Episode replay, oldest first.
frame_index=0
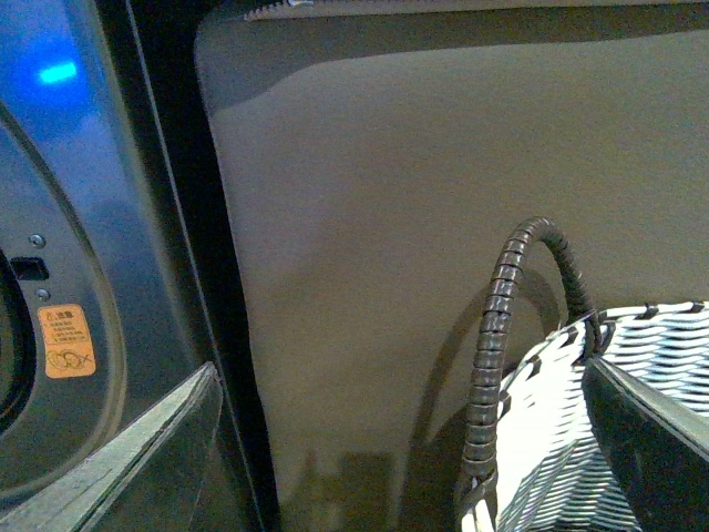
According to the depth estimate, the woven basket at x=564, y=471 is 14.1 inches from the camera.
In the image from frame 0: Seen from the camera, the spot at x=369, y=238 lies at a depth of 10.5 inches.
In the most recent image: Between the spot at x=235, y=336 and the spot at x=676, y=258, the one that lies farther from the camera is the spot at x=235, y=336.
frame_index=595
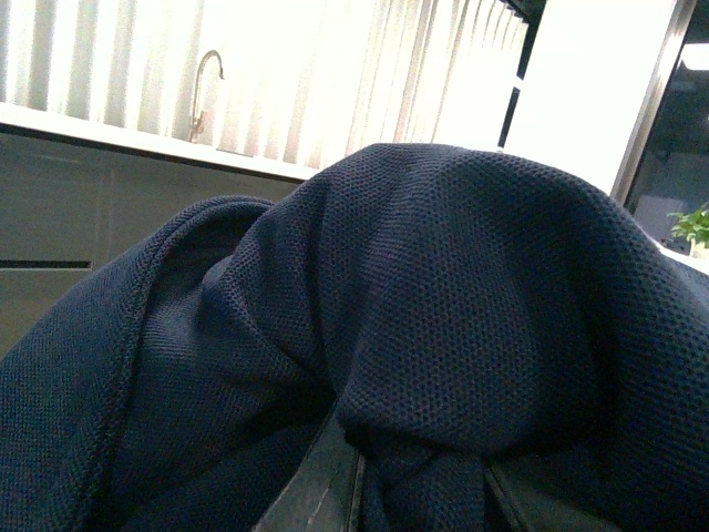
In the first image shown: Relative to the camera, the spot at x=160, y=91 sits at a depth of 9.3 inches.
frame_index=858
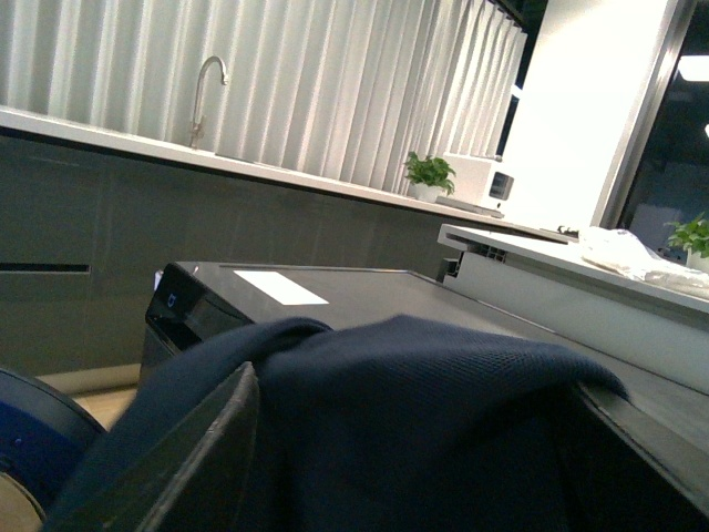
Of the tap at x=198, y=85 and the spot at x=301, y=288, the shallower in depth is the spot at x=301, y=288.
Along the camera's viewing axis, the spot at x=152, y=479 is 2.5 inches out.
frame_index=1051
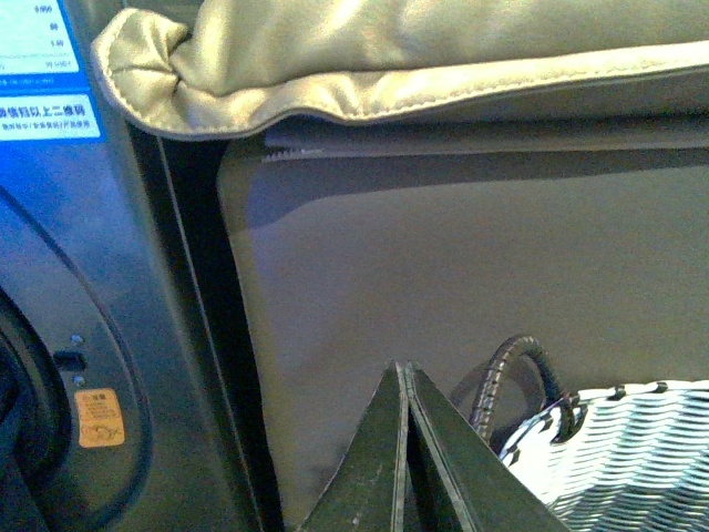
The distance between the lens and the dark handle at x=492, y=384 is 8.4 inches.
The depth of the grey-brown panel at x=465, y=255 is 10.7 inches.
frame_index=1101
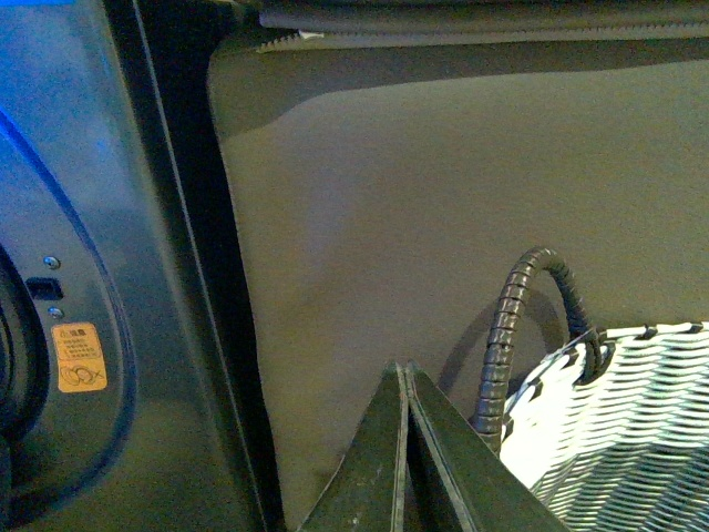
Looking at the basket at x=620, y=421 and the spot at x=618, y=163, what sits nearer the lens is the spot at x=618, y=163.
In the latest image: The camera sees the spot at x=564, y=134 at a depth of 9.2 inches.
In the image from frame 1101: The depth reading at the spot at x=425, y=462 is 3.0 inches.
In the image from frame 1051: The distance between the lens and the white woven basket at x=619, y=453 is 13.9 inches.
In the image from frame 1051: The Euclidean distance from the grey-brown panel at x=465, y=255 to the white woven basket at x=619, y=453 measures 9.0 inches.
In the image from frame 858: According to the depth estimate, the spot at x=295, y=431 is 3.7 inches from the camera.
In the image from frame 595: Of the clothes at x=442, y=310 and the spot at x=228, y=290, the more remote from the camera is the spot at x=228, y=290.
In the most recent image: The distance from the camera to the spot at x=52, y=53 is 7.9 inches.
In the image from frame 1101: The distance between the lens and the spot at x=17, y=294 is 11.0 inches.
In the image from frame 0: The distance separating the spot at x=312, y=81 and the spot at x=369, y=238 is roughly 3.7 inches.
